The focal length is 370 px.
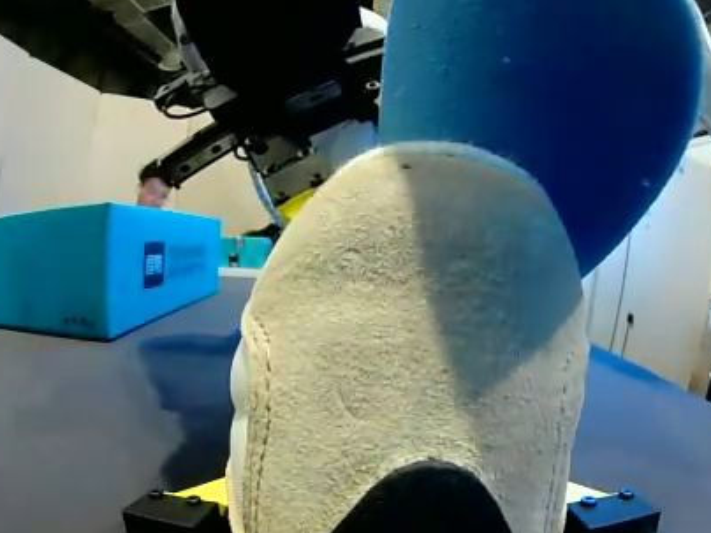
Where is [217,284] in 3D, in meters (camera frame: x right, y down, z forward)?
(-0.262, 0.026, 0.673)

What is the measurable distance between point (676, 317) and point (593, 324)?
2.403ft

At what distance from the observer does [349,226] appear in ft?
0.194

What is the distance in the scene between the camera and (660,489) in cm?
12.4

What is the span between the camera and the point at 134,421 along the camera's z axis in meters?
0.181

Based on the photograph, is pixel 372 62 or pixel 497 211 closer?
pixel 497 211

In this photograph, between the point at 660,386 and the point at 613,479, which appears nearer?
the point at 613,479

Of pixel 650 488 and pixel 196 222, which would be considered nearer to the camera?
pixel 650 488

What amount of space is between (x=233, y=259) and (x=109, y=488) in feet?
6.074

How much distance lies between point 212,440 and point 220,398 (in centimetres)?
5.8

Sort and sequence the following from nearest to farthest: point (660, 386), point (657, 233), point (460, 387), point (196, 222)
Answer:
point (460, 387), point (660, 386), point (196, 222), point (657, 233)

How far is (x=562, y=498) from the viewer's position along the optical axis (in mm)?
50

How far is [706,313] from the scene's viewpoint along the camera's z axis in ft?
6.009

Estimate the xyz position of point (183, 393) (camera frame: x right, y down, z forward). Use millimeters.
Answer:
(-123, 84, 232)

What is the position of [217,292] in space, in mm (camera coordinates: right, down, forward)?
(-264, 43, 678)

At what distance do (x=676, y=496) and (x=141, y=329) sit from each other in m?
0.500

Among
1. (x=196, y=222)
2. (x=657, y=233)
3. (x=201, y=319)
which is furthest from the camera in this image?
(x=657, y=233)

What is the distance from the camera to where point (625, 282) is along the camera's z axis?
199.0 cm

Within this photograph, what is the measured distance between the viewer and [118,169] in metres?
2.199

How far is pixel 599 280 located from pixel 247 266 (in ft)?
6.972

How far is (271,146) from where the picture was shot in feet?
0.472

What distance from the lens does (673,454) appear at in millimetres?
158

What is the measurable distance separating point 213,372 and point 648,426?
35.6 centimetres
